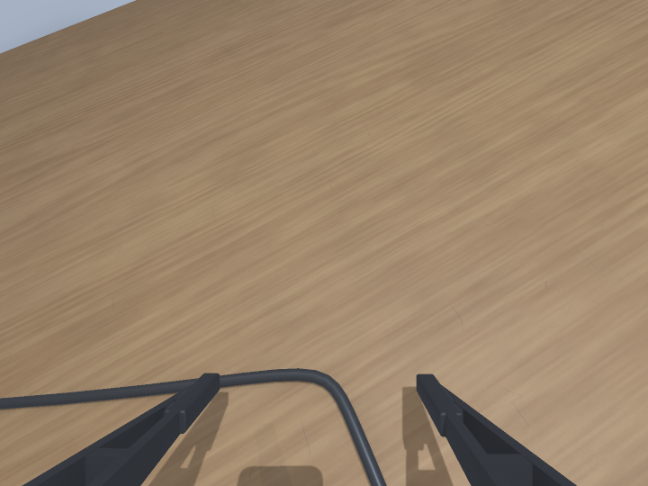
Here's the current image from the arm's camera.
In the real scene, point (226, 32) and point (312, 291) are separated by 18.7in, point to point.
In this image, the depth of point (3, 281) is roughly 10.1in.
Point (312, 291) sits 7.8in from the camera.
The z-distance from the camera to point (428, 123) is 10.6in.
From the camera, point (226, 32) is more distant than point (403, 379) by 12.8in.
